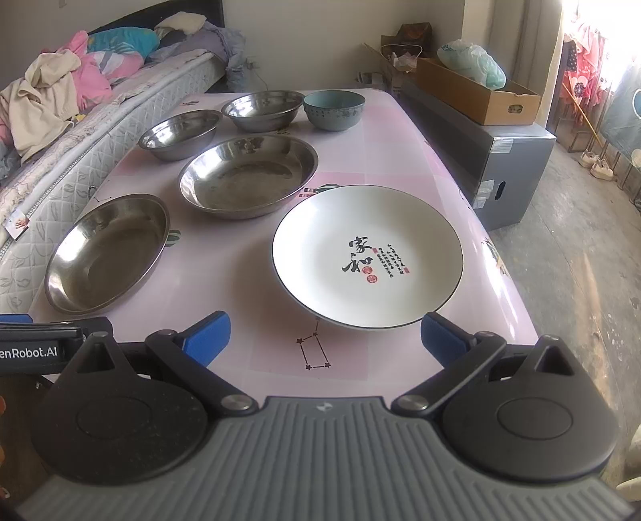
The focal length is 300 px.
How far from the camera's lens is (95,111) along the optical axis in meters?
0.719

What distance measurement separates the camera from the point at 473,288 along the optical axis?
0.288m

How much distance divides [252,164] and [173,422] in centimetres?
44.7

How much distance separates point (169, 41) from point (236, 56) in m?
0.485

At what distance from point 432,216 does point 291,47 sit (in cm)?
191.5

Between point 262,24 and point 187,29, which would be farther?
point 262,24

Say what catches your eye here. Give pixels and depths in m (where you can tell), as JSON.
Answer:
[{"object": "table", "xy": [257, 273], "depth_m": 0.307}, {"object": "white plate", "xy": [367, 257], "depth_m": 0.307}, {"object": "teal bowl", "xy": [335, 108]}]

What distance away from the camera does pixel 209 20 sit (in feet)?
4.842

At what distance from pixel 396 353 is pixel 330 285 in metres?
0.089

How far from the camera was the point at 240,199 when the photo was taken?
39.3cm

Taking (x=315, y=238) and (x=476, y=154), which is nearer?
(x=315, y=238)

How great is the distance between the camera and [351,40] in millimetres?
1648

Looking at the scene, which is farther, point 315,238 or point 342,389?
point 315,238

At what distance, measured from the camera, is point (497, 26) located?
3.261ft

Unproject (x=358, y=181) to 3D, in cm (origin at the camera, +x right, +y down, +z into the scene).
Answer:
(4.9, -9.0, 41.8)

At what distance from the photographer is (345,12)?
150.8 centimetres

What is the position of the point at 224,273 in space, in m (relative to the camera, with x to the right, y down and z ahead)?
(-0.107, 0.031, 0.307)

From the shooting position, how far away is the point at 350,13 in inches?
59.33
